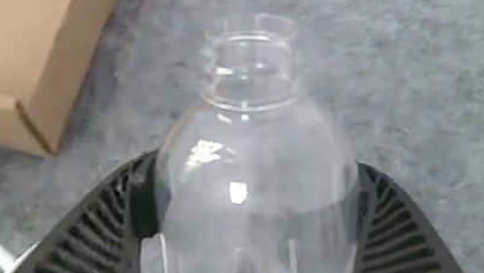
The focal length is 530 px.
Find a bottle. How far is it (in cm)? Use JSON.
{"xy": [258, 171], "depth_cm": 11.8}
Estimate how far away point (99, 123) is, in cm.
24.2
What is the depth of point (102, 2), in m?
0.249
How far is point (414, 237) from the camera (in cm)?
10.3
